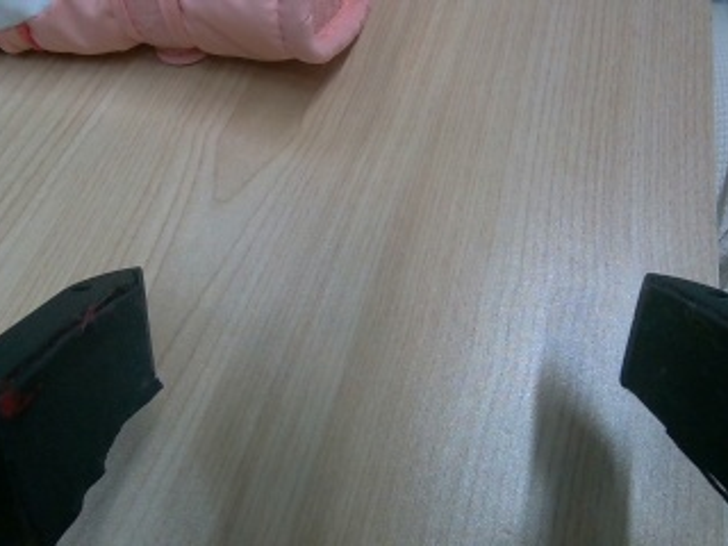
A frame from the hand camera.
<question>Depth check: which is nearer the camera, pixel (626, 21) or pixel (321, 203)?</question>
<answer>Pixel (321, 203)</answer>
<question>From pixel (626, 21), how far is pixel (321, 203) (centimeters)?</question>
<answer>About 12.2 cm</answer>
<question>Tell me the distance between pixel (422, 174) and pixel (469, 62). In centimeters, please.</question>
<answer>About 4.9 cm</answer>
